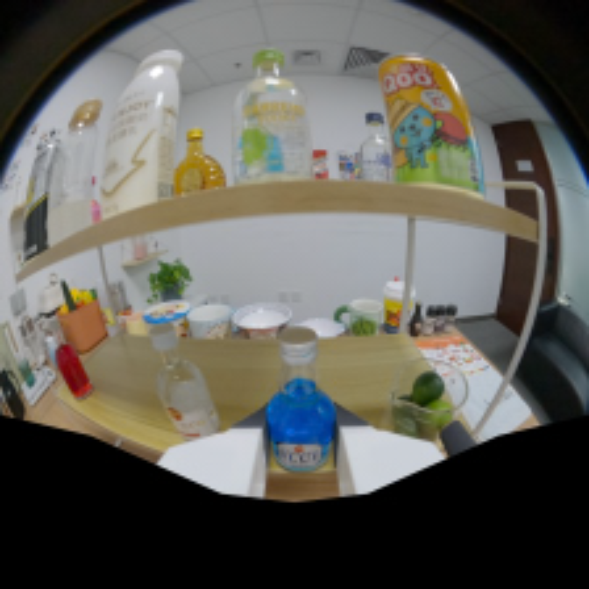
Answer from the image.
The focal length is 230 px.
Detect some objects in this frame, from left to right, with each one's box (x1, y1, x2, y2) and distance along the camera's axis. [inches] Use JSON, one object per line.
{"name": "green potted plant", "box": [147, 258, 192, 302], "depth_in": 49.7}
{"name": "clear glass bottle", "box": [150, 323, 218, 439], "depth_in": 5.1}
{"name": "small amber bottle", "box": [174, 129, 226, 197], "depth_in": 7.2}
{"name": "white bowl", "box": [231, 302, 292, 339], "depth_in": 22.3}
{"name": "clear glass bottle", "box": [234, 50, 313, 184], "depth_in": 3.1}
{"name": "white bowl", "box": [297, 318, 344, 339], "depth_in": 23.3}
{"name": "glass mug", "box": [334, 300, 384, 337], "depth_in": 21.6}
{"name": "clear glass bottle", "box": [360, 113, 392, 181], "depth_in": 6.4}
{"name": "white bottle", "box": [384, 276, 415, 334], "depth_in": 21.6}
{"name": "glass bowl", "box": [392, 358, 471, 444], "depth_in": 4.9}
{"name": "green lime", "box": [410, 371, 444, 408], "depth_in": 5.3}
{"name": "green lime", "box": [423, 400, 452, 429], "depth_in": 4.4}

